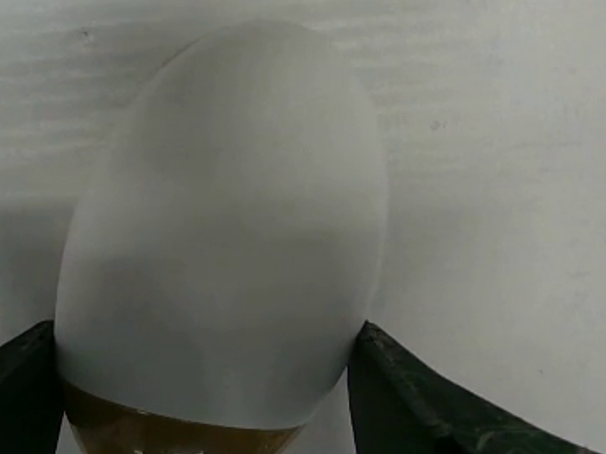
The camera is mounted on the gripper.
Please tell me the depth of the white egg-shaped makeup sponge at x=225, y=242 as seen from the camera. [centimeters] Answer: Around 12.8 cm
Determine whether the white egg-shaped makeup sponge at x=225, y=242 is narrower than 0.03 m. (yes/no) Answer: No
